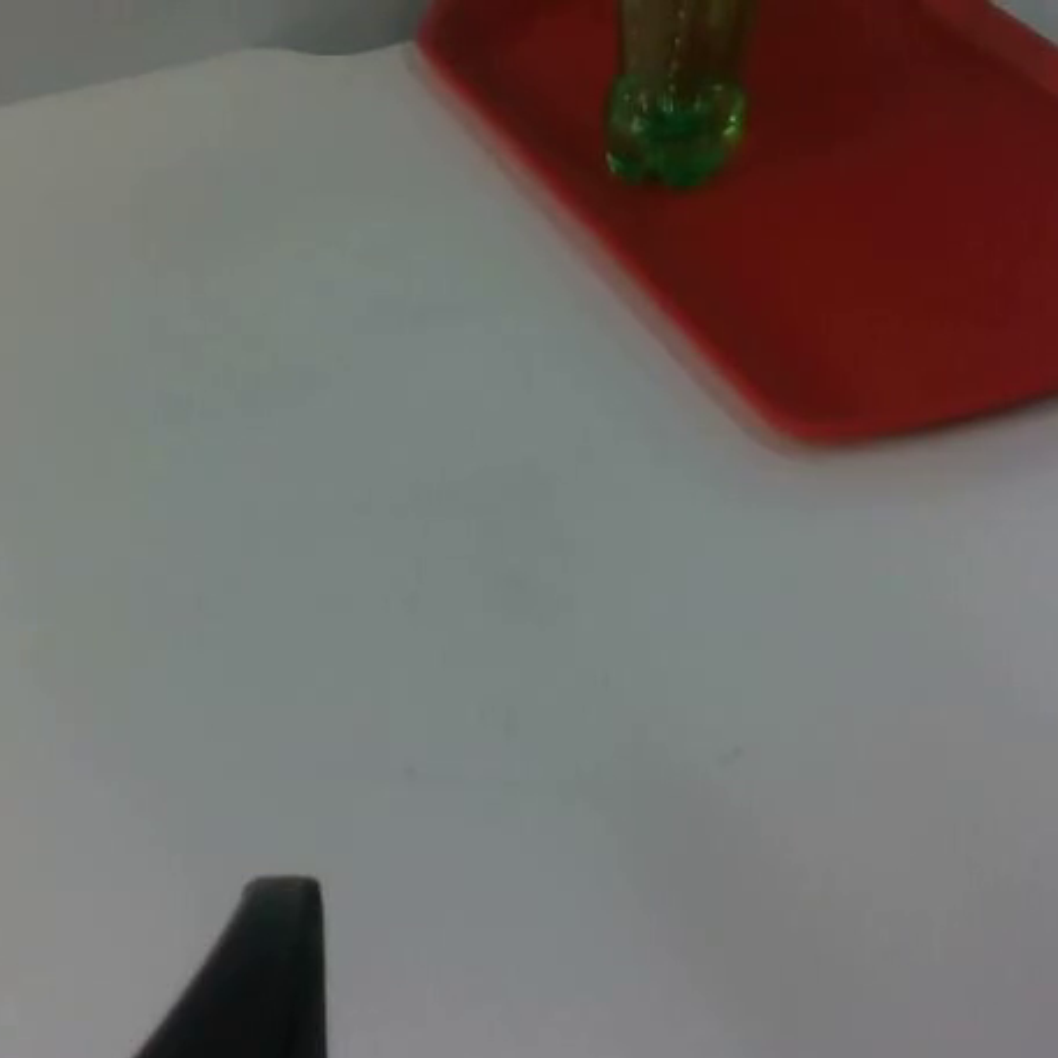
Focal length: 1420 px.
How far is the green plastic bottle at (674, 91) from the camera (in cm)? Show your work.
True size ≈ 5.8 cm
Edge pixels: (610, 88), (744, 95)
Size in pixels = √((744 - 610)² + (95 - 88)²) = 134 px
Distance = focal length × true size / size in pixels = 1420 × 5.8 / 134 = 61.5 cm
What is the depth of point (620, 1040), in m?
0.399
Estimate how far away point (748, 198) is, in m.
0.633
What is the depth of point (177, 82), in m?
0.729
